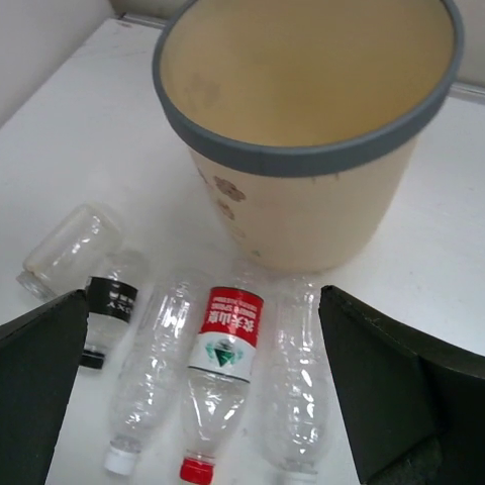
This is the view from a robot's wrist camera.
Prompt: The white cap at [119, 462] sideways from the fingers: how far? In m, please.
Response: 0.090 metres left.

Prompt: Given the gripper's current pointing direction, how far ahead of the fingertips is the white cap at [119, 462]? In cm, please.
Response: 0.5 centimetres.

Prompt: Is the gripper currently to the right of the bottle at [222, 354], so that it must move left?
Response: No.

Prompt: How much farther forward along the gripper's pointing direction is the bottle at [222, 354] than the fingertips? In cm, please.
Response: 9.1 centimetres.

